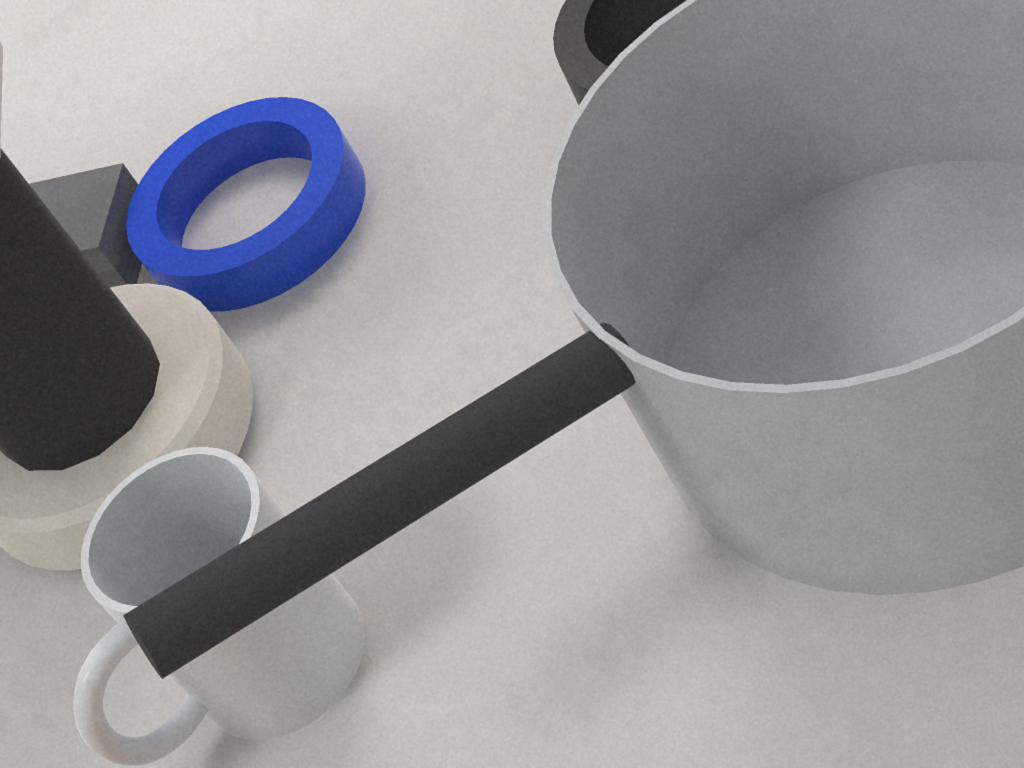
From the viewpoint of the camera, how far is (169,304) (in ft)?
2.763

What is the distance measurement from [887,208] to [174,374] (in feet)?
0.943

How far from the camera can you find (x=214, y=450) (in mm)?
703

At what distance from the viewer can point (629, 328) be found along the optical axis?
0.731 m

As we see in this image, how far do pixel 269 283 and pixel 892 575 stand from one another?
0.325m

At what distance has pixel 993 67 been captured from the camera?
72.7 centimetres

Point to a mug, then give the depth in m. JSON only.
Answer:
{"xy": [245, 669], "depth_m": 0.696}

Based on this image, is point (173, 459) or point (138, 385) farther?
point (138, 385)

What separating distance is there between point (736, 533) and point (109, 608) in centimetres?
21.1

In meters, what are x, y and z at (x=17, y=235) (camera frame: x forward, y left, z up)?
(0.738, 0.179, 0.054)

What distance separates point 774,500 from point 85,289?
0.944ft

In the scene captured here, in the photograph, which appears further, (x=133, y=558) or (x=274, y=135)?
(x=274, y=135)

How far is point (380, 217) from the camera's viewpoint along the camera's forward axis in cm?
88.2

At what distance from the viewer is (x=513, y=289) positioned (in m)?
0.825

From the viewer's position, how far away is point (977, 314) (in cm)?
72.5

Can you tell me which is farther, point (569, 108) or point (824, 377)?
point (569, 108)

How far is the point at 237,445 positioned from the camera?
0.818 metres

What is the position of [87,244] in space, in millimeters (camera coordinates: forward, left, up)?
(892, 186, 61)
